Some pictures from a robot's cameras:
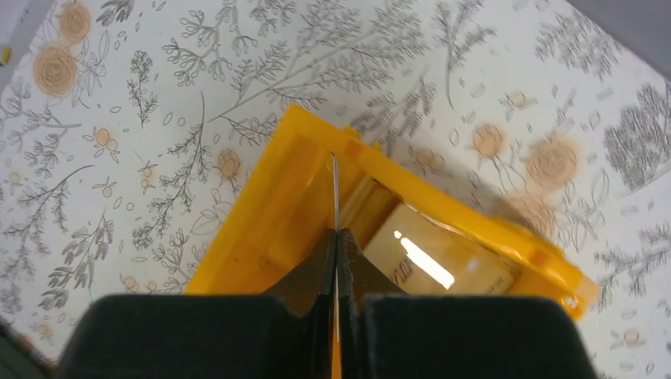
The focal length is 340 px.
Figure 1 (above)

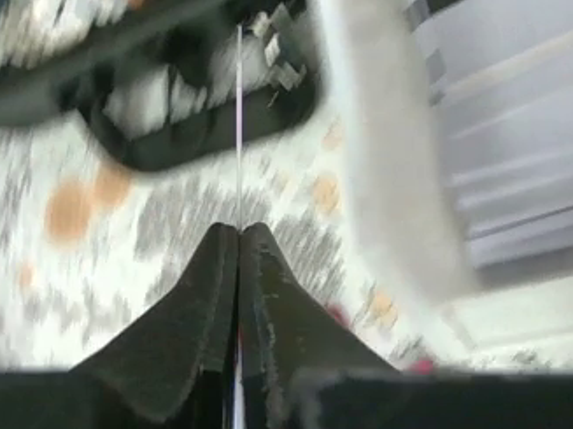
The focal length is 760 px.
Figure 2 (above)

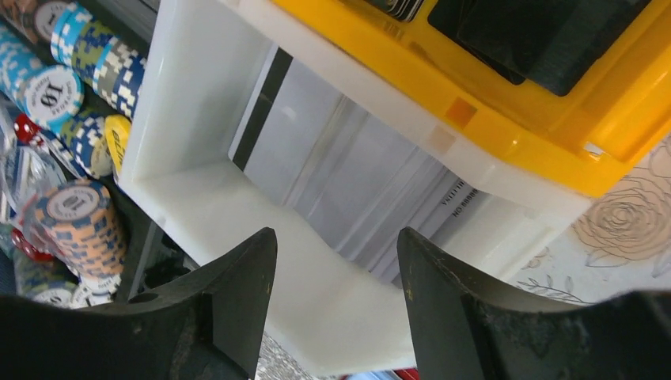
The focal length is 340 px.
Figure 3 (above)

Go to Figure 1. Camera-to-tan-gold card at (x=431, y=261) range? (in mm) The tan-gold card at (x=431, y=261) sits about 203 millimeters away.
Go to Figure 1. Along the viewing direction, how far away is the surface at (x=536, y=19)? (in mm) Approximately 198 millimeters.
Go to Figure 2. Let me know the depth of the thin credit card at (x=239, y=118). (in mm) The thin credit card at (x=239, y=118) sits about 363 millimeters away.
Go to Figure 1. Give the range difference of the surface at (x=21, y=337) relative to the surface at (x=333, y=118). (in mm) by 67 millimeters
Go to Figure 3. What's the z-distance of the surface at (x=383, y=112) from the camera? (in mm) 108 millimeters.
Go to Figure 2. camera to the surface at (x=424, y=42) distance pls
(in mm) It's roughly 332 millimeters from the lens.
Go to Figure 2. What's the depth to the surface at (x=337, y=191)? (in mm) About 357 millimeters from the camera.
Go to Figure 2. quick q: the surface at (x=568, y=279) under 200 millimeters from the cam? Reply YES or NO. NO
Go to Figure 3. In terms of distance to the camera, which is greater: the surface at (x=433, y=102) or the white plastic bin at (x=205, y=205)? The white plastic bin at (x=205, y=205), by depth.
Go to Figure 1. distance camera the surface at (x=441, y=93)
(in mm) 211 millimeters, roughly.
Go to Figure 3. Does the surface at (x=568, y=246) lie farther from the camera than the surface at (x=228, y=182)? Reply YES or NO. NO
